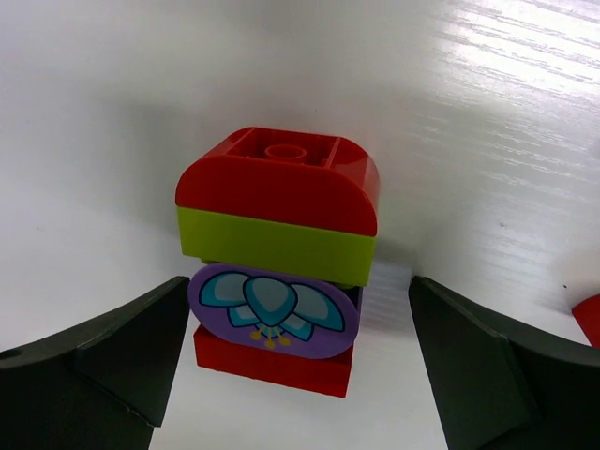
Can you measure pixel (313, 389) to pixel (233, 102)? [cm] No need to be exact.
about 11 cm
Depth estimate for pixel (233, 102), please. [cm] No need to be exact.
about 13 cm
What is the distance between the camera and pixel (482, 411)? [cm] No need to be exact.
about 9 cm
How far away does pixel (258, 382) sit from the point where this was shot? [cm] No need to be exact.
about 20 cm
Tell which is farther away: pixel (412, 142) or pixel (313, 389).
pixel (313, 389)
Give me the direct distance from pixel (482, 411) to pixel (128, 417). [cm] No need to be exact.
about 9 cm
